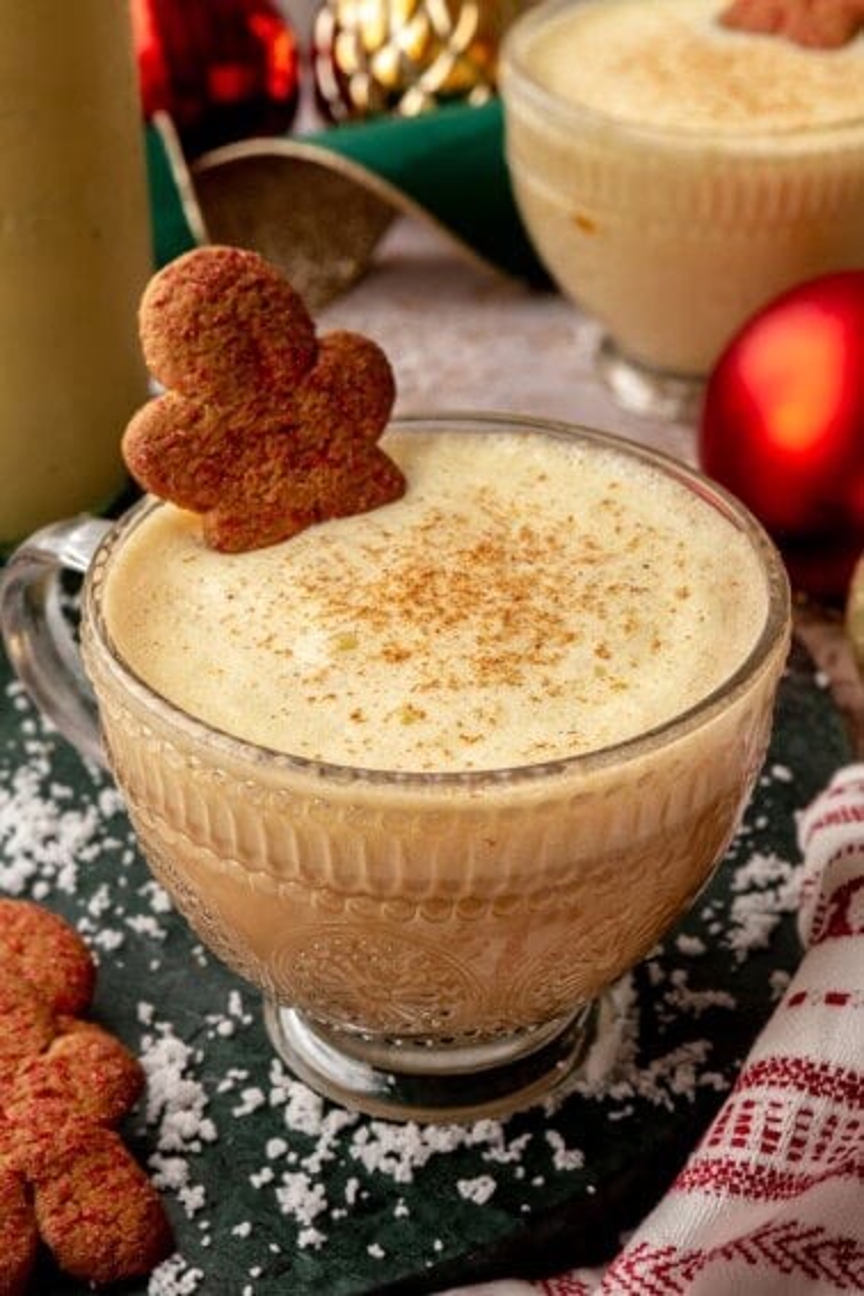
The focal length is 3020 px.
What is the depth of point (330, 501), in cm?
42.2
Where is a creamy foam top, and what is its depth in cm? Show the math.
Location: (449, 611)
Edge pixels: (115, 643), (764, 588)
Size in pixels = sqrt((764 - 115)^2 + (643 - 588)^2) = 651 px
Physical size ≈ 8.7 cm
Distance from the camera = focal length * physical size / size in pixels = 3020 * 8.7 / 651 = 40.4 cm
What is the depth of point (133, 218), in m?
0.525
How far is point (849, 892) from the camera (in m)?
0.437
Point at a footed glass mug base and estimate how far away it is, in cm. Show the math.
Location: (433, 1066)
Edge pixels: (282, 1059), (577, 1068)
Size in pixels = sqrt((577 - 282)^2 + (1068 - 1059)^2) = 295 px
Physical size ≈ 4.2 cm
Distance from the camera = focal length * physical size / size in pixels = 3020 * 4.2 / 295 = 43.0 cm
